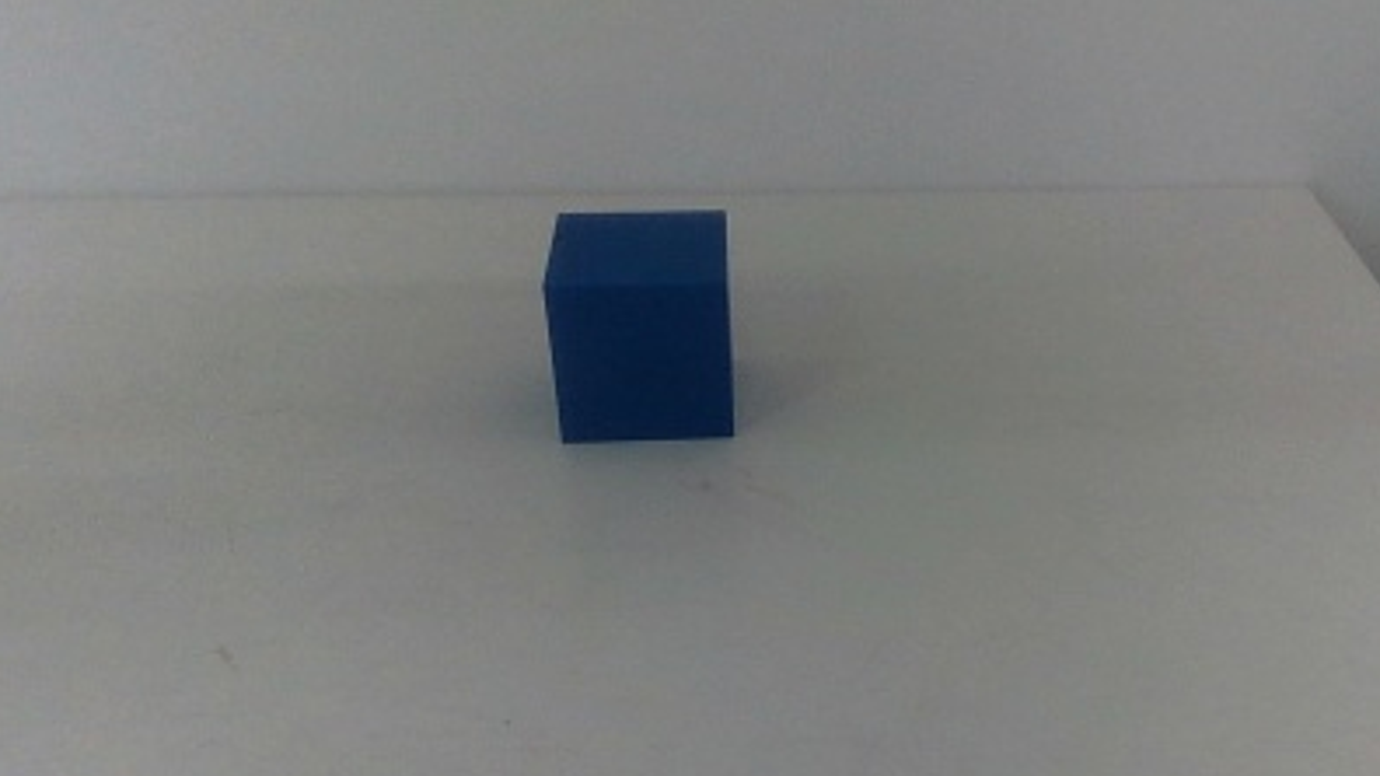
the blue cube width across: 2 inches.
